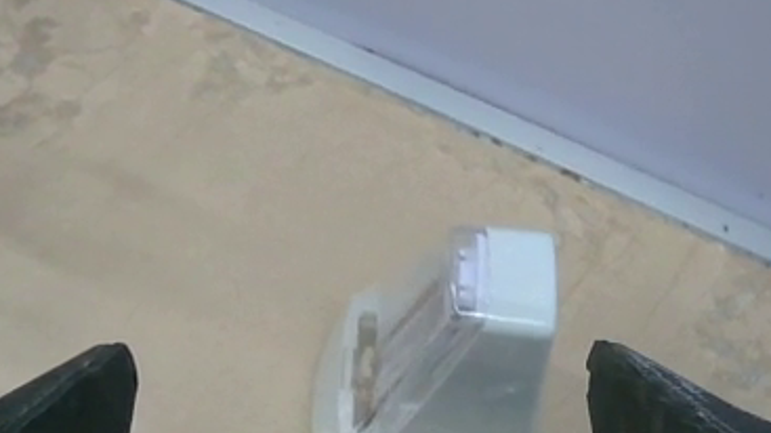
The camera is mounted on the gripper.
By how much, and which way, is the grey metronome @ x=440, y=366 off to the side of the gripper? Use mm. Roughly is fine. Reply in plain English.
The lateral shift required before the jaws line up with the grey metronome @ x=440, y=366 is 28 millimeters right.
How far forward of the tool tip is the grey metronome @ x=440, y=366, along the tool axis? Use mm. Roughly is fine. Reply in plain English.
Along the gripper's pointing direction, the grey metronome @ x=440, y=366 lies ahead of the fingertips by 80 millimeters.
